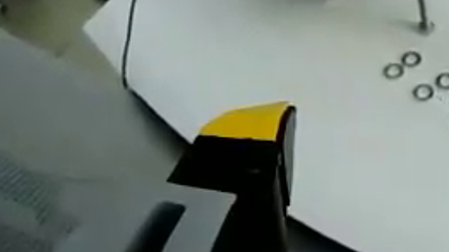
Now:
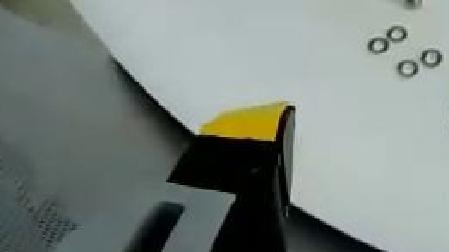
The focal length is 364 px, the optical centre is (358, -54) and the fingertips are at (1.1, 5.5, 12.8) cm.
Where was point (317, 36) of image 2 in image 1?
[332, 64]
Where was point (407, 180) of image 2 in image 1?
[419, 200]
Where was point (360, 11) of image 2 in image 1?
[374, 38]
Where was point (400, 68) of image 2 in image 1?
[415, 92]
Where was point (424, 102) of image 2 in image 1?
[436, 123]
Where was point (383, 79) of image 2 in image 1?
[397, 104]
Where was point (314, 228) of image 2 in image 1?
[327, 249]
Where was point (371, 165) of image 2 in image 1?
[384, 187]
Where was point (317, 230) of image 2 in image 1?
[331, 251]
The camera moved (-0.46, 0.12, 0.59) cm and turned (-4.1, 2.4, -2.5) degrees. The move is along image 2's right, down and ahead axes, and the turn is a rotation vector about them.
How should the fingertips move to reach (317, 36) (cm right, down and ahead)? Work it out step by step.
In image 1: (332, 64)
Lens distortion: small
With the camera's turn undone = (332, 64) rotated by (4.1, -2.4, 2.5) degrees = (313, 35)
Disparity in x = 313 - 317 = -4 px, too small to triangulate
Depth ~ 33.8 cm
Right of the camera ~ -3.9 cm
Down from the camera ~ 8.6 cm
From the fingertips = (right, down, depth) - fingertips = (-3.9, 8.6, 33.8) - (1.1, 5.5, 12.8) = (-5.0, 3.1, 21.0) cm
Between the fingers? no
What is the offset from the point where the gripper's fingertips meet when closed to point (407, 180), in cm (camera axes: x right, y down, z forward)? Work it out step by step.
In image 1: (419, 200)
Lens distortion: too large to triangulate
Depth ~ 21.9 cm
Right of the camera ~ 3.4 cm
Down from the camera ~ 16.7 cm
From the fingertips = (right, down, depth) - fingertips = (3.4, 16.7, 21.9) - (1.1, 5.5, 12.8) = (2.3, 11.2, 9.1) cm
Between the fingers? no
